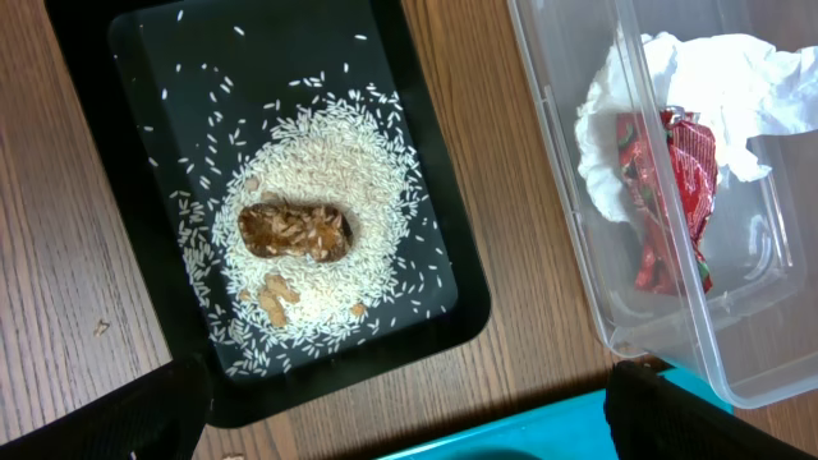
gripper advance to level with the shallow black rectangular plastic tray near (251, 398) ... 12.1 cm
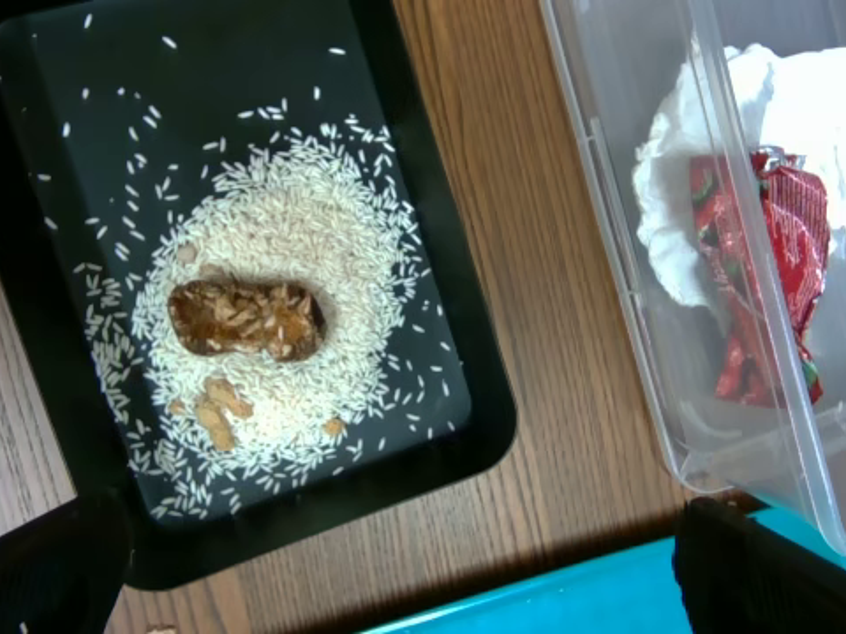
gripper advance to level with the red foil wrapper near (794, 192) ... 18.9 cm
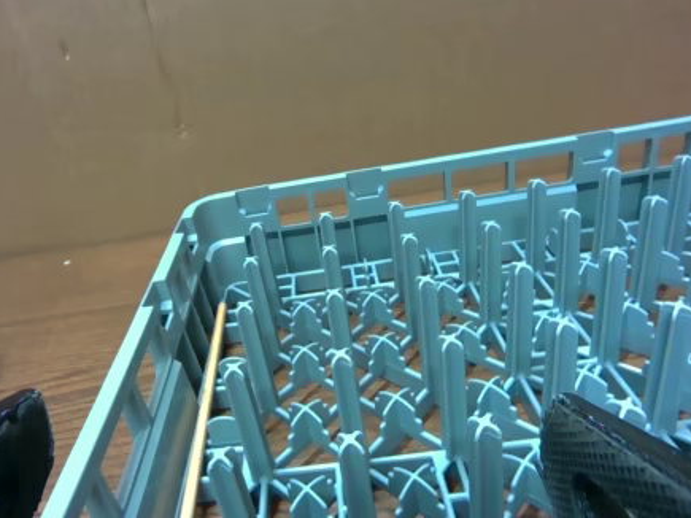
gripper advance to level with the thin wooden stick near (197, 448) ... 14.5 cm
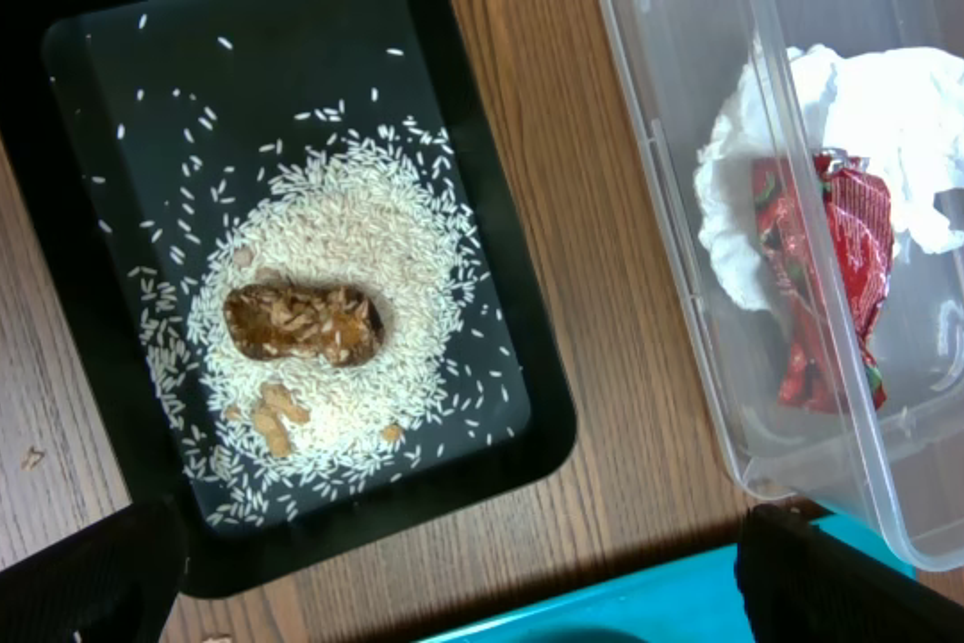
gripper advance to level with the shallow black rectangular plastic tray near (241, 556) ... 12.1 cm
